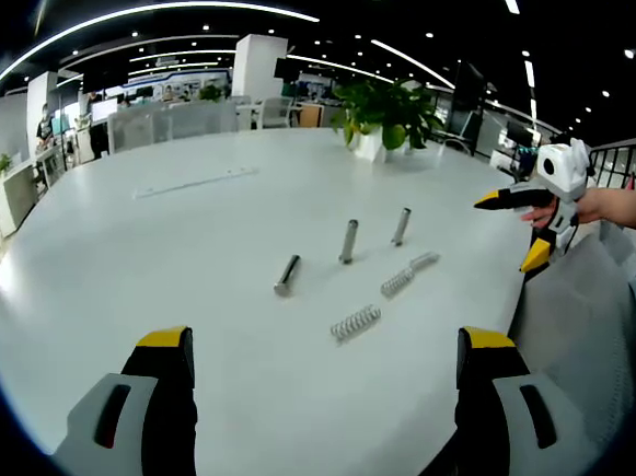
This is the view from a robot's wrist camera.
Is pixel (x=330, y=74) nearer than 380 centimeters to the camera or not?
no
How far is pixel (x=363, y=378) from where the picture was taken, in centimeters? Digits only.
16.8
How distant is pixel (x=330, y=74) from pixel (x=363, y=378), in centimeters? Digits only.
689.5
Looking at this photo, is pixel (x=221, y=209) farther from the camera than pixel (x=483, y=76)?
no
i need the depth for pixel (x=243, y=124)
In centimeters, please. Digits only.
266.6
